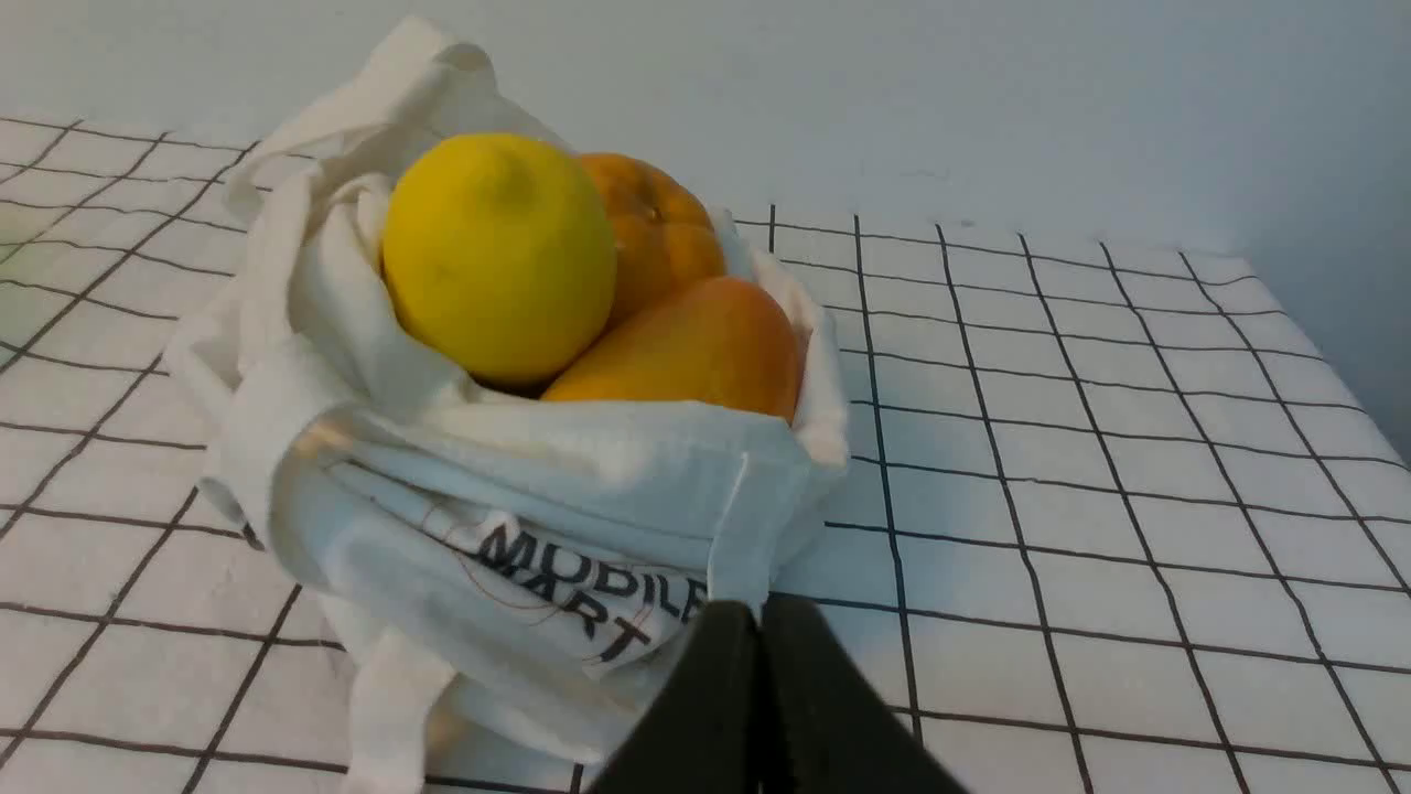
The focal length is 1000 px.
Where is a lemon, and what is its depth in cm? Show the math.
Pixel: (497, 235)
Opposite edges: (499, 133), (499, 385)
Size in the image = 385 - 133 = 252 px
Physical size: about 7.2 cm
Depth = focal length * physical size / size in the image = 1000 * 7.2 / 252 = 28.6 cm
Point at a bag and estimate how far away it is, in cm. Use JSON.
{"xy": [512, 533], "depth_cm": 26.4}
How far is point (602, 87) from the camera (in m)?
0.52
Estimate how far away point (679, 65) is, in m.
0.51
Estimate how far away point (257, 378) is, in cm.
25.7
